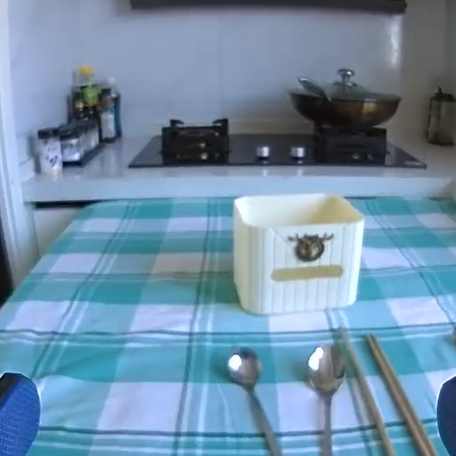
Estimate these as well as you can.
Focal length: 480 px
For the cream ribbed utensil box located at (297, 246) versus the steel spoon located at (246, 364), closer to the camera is the steel spoon.
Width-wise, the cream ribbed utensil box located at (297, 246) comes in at 16.2 centimeters.
